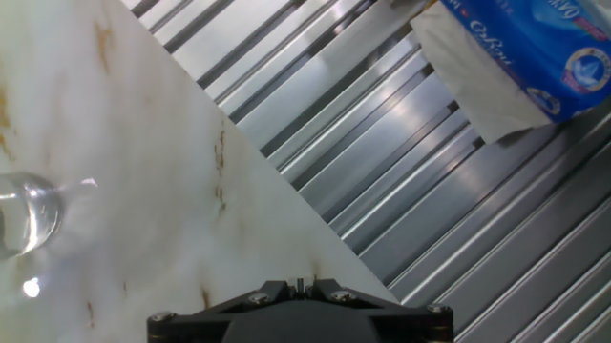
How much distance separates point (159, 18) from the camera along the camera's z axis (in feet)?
1.184

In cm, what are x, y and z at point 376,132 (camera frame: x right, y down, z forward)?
(5.9, -3.0, 37.6)

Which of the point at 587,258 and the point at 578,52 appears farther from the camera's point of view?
the point at 587,258

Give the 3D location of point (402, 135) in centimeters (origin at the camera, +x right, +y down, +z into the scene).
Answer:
(8.2, -2.8, 37.7)

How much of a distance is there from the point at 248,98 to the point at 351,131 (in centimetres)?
9.3

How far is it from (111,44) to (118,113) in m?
0.057

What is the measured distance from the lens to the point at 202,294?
0.368 metres

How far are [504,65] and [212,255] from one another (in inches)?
10.97

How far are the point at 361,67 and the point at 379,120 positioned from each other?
4.9 centimetres

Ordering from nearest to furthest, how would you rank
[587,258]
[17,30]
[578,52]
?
[578,52], [17,30], [587,258]

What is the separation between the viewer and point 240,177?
367 millimetres

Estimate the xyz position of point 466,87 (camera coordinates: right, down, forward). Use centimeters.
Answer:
(13.4, -6.9, 36.8)

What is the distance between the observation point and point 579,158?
15.33 inches

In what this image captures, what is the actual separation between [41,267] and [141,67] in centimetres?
18.6

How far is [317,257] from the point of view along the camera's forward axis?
374 mm

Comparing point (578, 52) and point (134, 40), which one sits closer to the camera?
point (578, 52)

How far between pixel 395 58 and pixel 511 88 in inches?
3.78

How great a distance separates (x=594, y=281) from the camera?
0.393 meters

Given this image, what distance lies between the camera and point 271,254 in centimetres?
37.1

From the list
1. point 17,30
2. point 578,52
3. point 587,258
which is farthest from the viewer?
point 587,258

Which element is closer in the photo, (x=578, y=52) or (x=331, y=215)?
(x=578, y=52)

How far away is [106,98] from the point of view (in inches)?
14.08

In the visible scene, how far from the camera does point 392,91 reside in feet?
1.231
